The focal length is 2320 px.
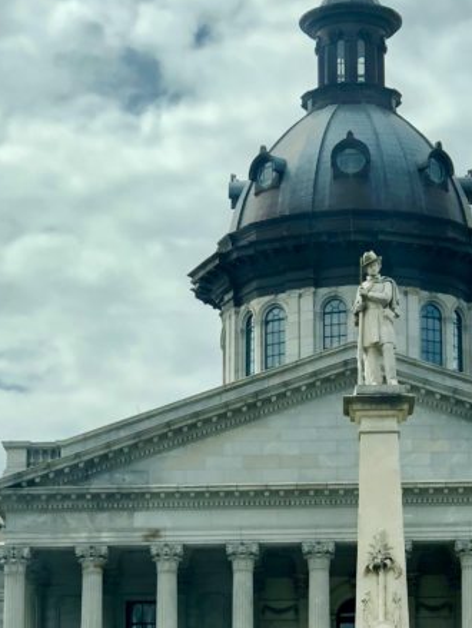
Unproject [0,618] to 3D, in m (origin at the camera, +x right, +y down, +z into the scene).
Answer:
(-7.86, 10.17, 77.51)

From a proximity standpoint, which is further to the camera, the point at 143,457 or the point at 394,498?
the point at 143,457

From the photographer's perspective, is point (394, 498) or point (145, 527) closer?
point (394, 498)

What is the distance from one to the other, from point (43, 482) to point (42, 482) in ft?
0.24

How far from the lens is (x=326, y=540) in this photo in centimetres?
7111

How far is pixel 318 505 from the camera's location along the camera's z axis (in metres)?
71.6

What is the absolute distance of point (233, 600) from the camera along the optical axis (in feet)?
234

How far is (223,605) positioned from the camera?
75.1 metres

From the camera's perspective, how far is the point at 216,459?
72.7 m

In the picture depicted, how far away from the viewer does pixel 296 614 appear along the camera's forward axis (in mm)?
75624

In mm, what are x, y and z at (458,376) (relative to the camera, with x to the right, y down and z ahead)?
(6903, 1946, 71868)

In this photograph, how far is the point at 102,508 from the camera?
71.9 m

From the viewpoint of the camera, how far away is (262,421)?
72.9 metres

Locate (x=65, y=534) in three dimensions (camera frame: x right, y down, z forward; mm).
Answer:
(-5260, 6776, 71482)

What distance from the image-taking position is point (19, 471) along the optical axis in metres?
71.9

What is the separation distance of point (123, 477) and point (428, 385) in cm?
989

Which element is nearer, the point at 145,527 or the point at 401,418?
the point at 401,418

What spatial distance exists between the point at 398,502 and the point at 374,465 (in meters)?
0.75

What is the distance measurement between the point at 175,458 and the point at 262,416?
119 inches

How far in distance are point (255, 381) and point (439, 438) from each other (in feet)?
19.8

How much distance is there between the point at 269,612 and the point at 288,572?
5.05 feet
